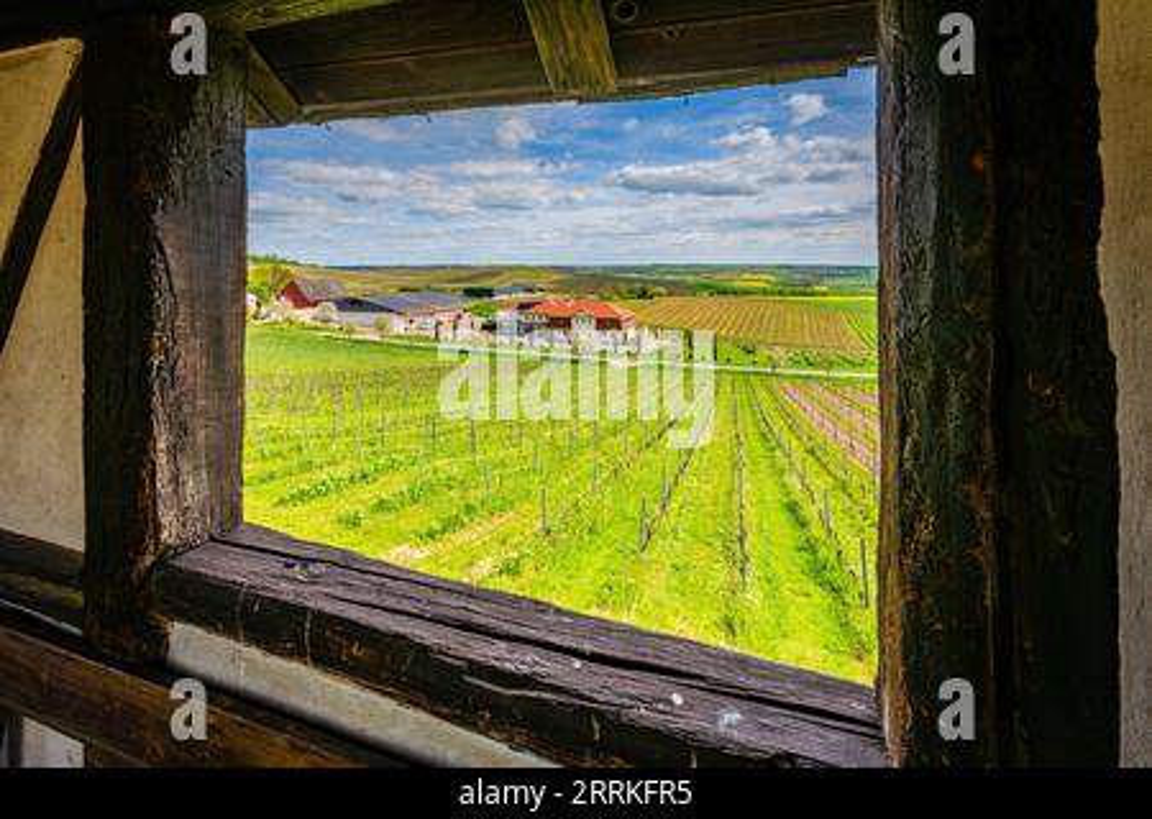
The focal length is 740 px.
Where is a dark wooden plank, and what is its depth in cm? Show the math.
Pixel: (520, 661)
Endpoints: (157, 574), (879, 753)
Size in pixels = sqrt((879 - 157)**2 + (753 - 574)**2) = 744 px
Physical size ~ 102.0 cm
Depth = focal length * physical size / size in pixels = 740 * 102.0 / 744 = 101.5 cm
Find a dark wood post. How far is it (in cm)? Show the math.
Pixel: (160, 313)
Endpoints: (144, 656), (165, 16)
Size in pixels = sqrt((165 - 144)**2 + (656 - 16)**2) = 640 px
Physical size ~ 100.8 cm
Depth = focal length * physical size / size in pixels = 740 * 100.8 / 640 = 116.5 cm
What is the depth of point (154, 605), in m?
1.188
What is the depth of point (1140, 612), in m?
0.839
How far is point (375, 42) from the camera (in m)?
1.258
